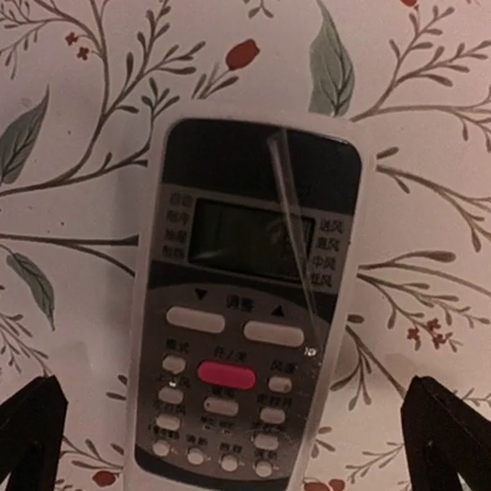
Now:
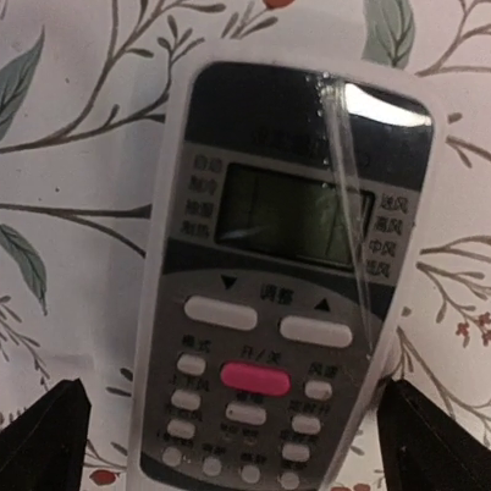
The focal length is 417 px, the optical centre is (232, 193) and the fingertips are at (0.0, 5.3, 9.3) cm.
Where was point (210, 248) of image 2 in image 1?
[185, 267]
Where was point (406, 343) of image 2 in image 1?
[361, 347]
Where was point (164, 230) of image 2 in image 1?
[148, 253]
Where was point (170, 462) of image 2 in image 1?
[160, 452]
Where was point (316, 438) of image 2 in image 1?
[283, 428]
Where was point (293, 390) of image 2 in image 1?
[259, 384]
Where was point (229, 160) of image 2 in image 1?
[197, 196]
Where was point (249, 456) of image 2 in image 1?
[227, 446]
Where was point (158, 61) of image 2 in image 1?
[142, 116]
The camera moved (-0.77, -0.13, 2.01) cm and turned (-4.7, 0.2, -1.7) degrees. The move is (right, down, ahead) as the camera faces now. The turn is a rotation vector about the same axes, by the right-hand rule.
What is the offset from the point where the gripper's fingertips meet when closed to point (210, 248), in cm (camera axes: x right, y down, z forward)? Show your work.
In image 1: (185, 267)
Lens distortion: small
Corrected for the turn = (185, 267) rotated by (4.7, -0.2, 1.7) degrees = (182, 231)
Shift in x = 182 - 210 = -28 px
Pixels from centre = 182 - 232 = -50 px
Depth = (focal length × move right - pixels from centre × move ahead) / shift = (417 × (-0.77) - (-50) × 2.01) / (-28) = (-321.09 - (-100.5)) / (-28) = -220.59 / (-28) = 7.9 cm
Right of the camera = (x - centre x) × depth / focal length = (210 - 232) × 7.9 / 417 = -0.4 cm
Down from the camera = (y - centre y) × depth / focal length = (248 - 193) × 7.9 / 417 = 1.0 cm
From the fingertips = (right, down, depth) - fingertips = (-0.4, 1.0, 7.9) - (0.0, 5.3, 9.3) = (-0.4, -4.3, -1.4) cm
Between the fingers? no
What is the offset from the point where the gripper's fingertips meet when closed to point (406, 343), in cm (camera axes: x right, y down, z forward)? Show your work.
In image 1: (361, 347)
Lens distortion: too large to triangulate
Estimated depth ≈ 9.3 cm
Right of the camera ≈ 4.3 cm
Down from the camera ≈ 3.7 cm
From the fingertips = (right, down, depth) - fingertips = (4.3, 3.7, 9.3) - (0.0, 5.3, 9.3) = (4.3, -1.6, 0.0) cm
Between the fingers? maybe
